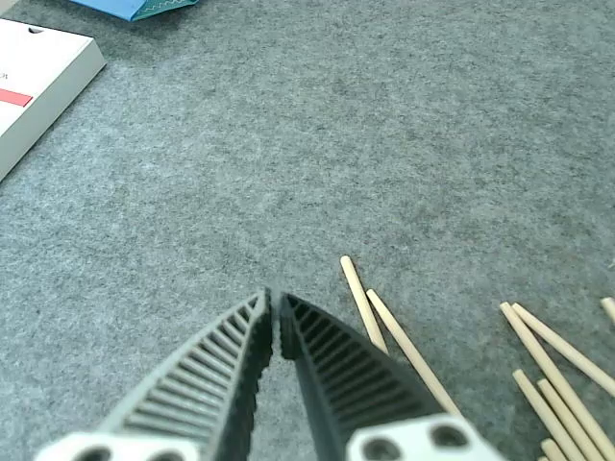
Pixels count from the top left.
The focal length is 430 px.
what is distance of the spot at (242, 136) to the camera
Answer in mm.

285 millimeters.

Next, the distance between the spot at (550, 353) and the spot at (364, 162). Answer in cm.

14.1 centimeters.

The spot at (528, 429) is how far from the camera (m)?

0.185 meters.

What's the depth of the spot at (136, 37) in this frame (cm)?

35.0 centimeters.

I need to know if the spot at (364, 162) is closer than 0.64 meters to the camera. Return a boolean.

True

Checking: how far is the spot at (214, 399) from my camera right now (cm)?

8.7 centimeters.

